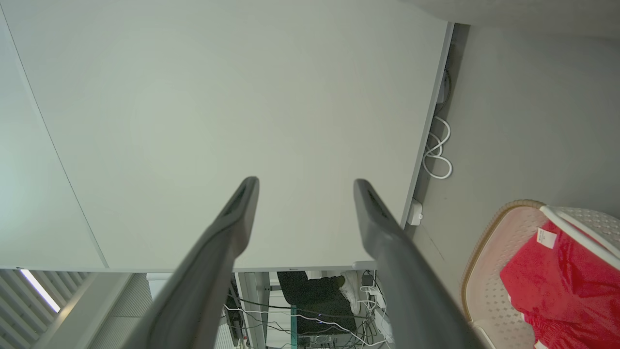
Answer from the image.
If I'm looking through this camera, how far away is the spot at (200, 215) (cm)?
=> 84.1 cm
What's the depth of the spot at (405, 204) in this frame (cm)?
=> 87.9 cm
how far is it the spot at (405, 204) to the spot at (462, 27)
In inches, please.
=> 22.9 in
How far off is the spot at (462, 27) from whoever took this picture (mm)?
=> 649 mm
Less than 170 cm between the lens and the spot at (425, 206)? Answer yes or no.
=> yes
